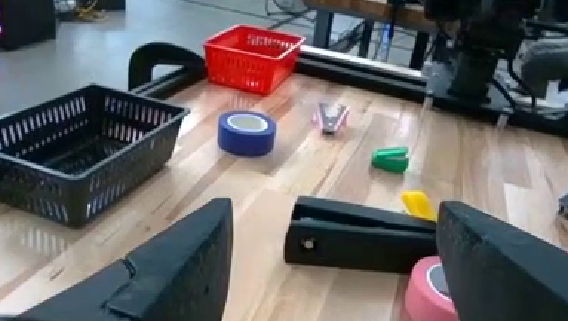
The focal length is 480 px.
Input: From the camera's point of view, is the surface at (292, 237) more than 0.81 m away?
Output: Nope.
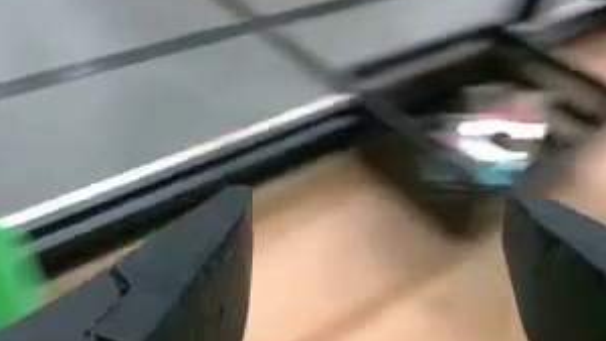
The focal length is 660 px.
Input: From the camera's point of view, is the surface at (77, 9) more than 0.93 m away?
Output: Yep.
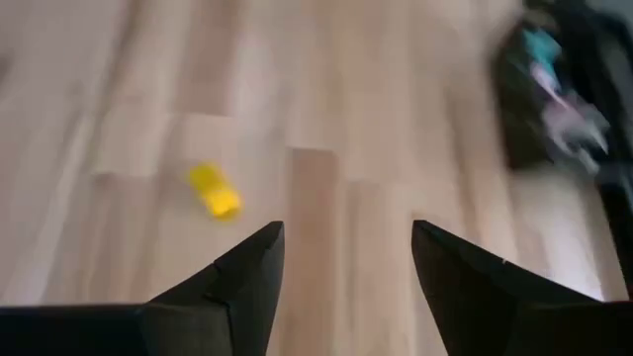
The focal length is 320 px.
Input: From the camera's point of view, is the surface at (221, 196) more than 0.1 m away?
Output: Yep.
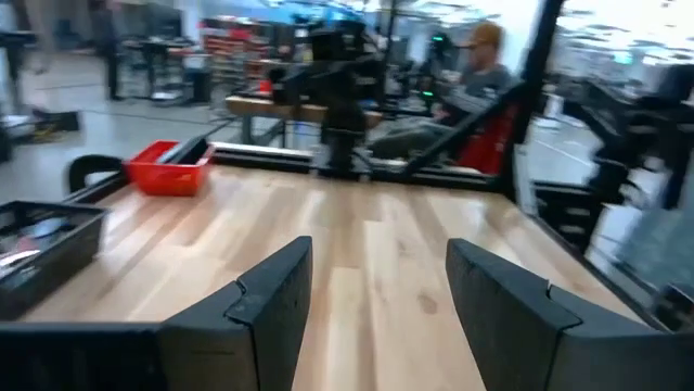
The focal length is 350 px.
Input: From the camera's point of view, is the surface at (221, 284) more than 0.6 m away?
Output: Nope.
